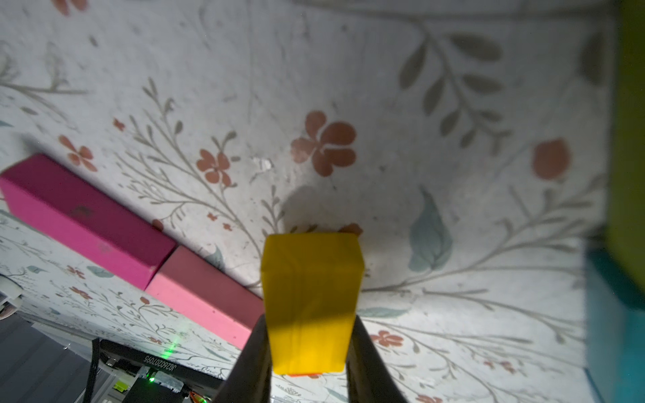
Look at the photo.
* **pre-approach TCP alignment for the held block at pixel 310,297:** 0.1 centimeters to the left, 3.3 centimeters up.
